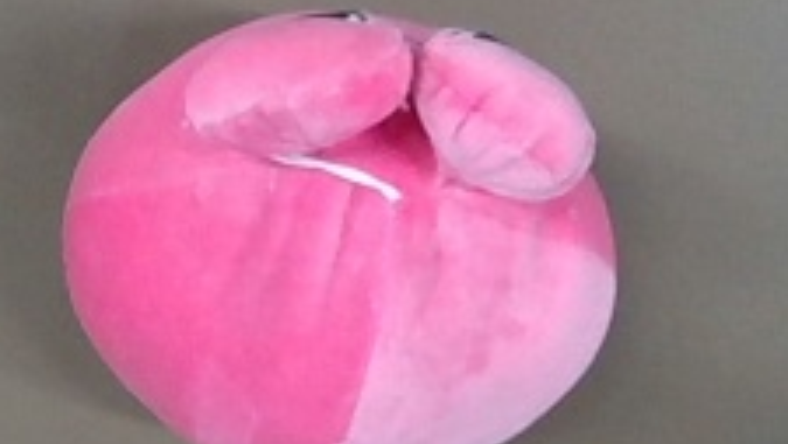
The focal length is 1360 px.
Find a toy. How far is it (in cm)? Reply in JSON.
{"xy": [344, 228], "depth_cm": 39.3}
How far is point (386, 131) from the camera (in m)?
0.386
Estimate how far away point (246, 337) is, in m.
0.409
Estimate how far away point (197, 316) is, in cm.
41.5
